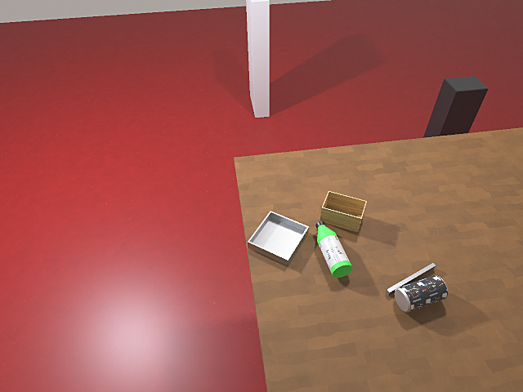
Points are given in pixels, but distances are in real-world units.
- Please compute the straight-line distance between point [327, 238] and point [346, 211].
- 0.19 metres
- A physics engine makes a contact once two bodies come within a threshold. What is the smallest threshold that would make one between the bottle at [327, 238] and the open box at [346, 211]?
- 0.03 metres
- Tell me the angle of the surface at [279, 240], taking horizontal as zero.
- 0 degrees
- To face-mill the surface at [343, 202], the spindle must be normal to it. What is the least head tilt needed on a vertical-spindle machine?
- 90 degrees
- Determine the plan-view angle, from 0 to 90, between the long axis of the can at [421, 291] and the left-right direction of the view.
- 19 degrees
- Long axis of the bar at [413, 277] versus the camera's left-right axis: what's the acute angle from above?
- 29 degrees
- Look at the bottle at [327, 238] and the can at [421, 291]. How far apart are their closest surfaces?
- 0.12 metres
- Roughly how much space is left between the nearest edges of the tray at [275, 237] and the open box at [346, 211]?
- 0.06 metres
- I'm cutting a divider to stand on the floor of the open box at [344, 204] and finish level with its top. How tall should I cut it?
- 0.06 metres
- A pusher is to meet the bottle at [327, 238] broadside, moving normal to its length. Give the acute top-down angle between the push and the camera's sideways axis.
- 14 degrees
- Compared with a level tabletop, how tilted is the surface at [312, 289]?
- 0 degrees
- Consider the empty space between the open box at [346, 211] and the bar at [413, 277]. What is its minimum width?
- 0.21 metres
